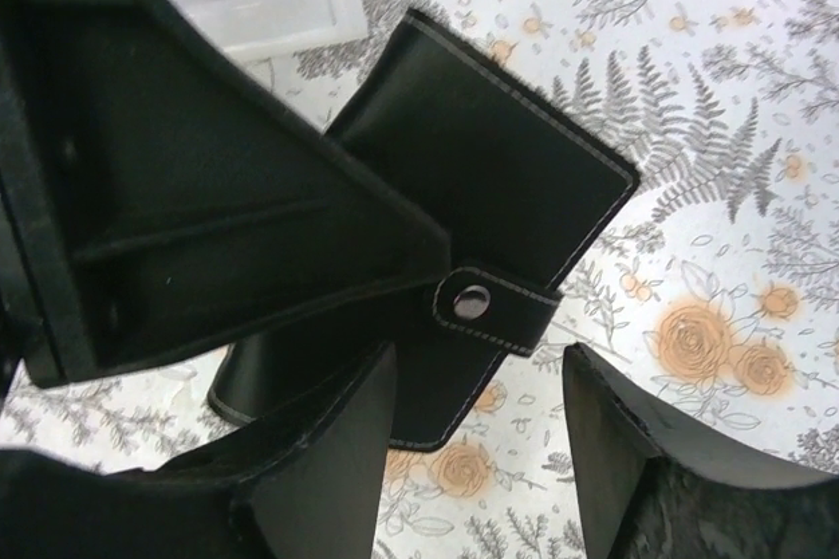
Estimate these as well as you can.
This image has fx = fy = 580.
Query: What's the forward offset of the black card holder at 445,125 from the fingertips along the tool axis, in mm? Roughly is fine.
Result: Approx. 30 mm
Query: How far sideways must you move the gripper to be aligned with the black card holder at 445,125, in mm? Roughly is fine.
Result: 7 mm to the left
